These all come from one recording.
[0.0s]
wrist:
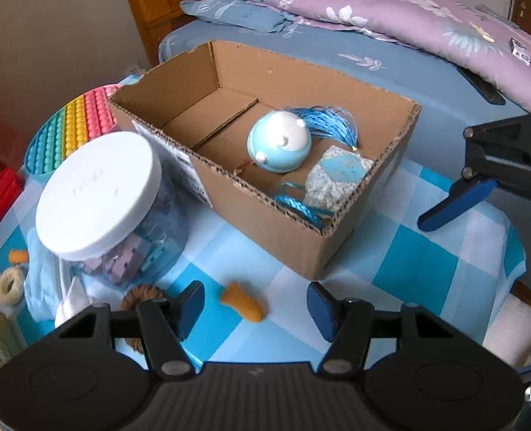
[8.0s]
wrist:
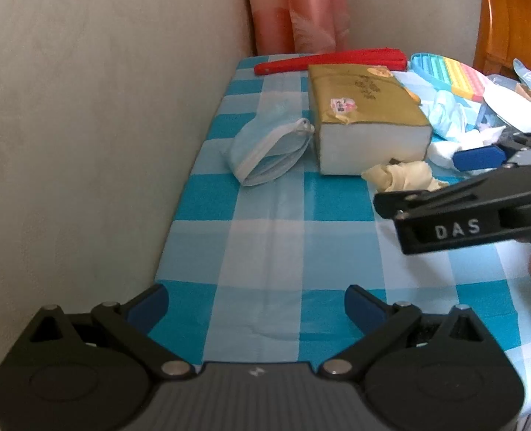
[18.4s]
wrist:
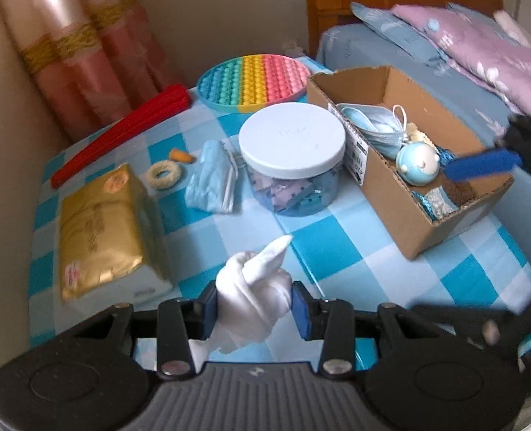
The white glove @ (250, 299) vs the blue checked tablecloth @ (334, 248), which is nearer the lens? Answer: The white glove
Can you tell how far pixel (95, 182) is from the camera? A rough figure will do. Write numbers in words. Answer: Twenty-five centimetres
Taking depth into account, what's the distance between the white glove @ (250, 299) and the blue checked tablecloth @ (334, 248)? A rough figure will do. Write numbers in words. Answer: Fourteen centimetres
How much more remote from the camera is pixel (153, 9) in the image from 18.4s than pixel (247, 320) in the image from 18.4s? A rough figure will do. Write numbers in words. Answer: Sixty-three centimetres
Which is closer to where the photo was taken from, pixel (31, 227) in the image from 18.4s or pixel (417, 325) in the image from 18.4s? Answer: Pixel (417, 325) in the image from 18.4s
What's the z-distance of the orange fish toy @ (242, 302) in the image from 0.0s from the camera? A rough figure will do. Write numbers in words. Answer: Sixteen centimetres
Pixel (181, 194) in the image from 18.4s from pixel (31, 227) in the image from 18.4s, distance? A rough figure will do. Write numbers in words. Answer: Twenty-seven centimetres
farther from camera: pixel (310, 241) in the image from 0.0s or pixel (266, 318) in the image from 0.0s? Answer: Pixel (266, 318) in the image from 0.0s
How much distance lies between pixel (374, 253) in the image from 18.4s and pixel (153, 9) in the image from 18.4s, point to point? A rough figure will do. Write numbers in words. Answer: One hundred eleven centimetres
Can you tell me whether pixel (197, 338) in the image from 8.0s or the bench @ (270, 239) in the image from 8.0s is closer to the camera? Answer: Pixel (197, 338) in the image from 8.0s
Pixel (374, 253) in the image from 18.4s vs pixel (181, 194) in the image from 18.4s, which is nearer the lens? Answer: Pixel (374, 253) in the image from 18.4s
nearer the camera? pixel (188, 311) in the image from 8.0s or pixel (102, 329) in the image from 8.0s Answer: Pixel (102, 329) in the image from 8.0s
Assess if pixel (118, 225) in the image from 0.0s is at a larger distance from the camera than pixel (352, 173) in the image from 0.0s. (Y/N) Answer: N
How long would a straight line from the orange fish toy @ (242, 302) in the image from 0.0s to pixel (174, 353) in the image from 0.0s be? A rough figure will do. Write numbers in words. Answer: Ten centimetres
